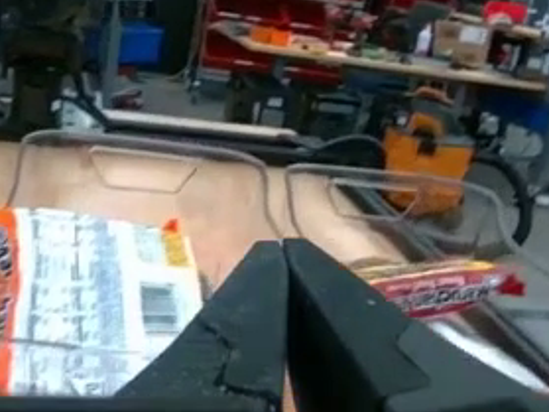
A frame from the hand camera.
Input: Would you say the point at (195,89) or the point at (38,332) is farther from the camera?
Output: The point at (195,89).
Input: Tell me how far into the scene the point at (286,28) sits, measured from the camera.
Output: 11.4 feet.
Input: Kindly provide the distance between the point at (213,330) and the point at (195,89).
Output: 12.9 feet.
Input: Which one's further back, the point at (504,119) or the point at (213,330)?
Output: The point at (504,119).
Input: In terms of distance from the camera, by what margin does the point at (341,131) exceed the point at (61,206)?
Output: 8.4 feet.
